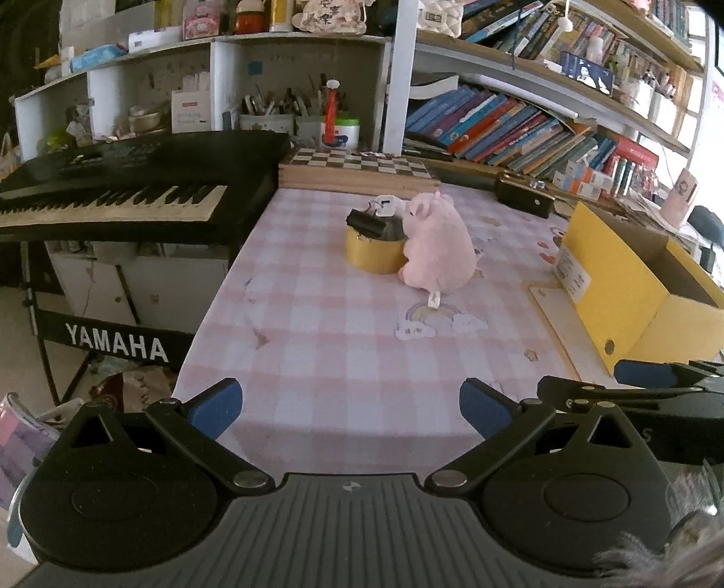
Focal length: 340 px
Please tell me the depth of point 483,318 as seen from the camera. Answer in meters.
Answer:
0.346
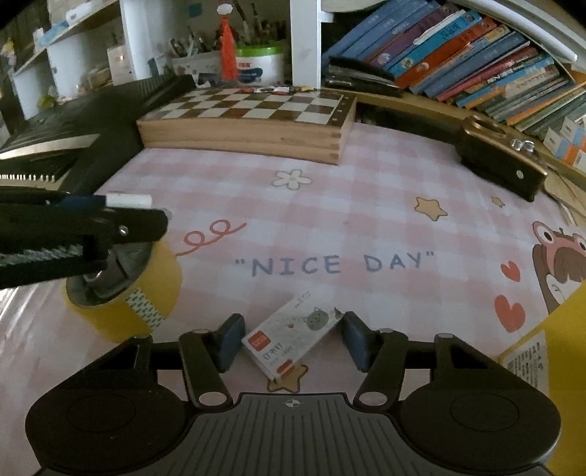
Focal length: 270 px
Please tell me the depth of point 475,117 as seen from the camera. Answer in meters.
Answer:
0.282
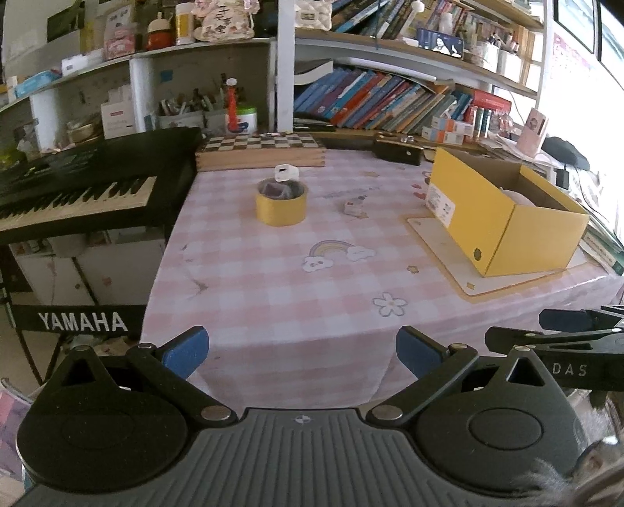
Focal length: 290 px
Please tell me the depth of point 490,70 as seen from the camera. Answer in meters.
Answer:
0.631
